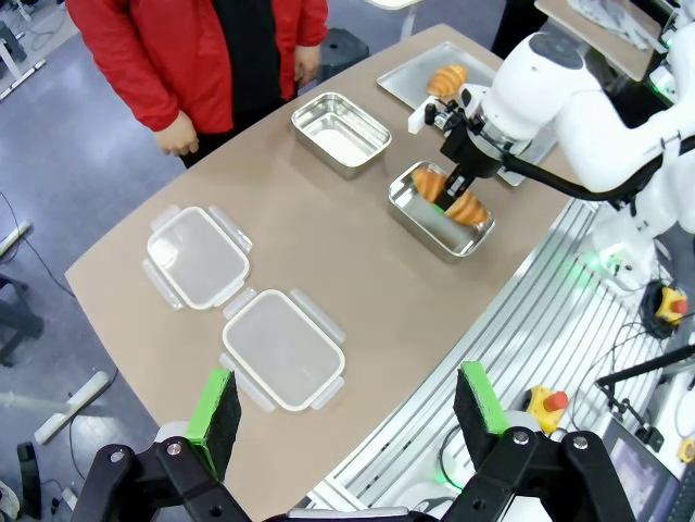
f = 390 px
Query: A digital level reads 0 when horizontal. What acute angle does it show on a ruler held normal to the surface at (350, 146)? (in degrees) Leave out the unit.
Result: 88
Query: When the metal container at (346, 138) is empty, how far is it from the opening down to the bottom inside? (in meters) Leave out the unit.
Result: 0.053
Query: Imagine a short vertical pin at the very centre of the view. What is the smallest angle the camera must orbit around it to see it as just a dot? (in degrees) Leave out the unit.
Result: 24
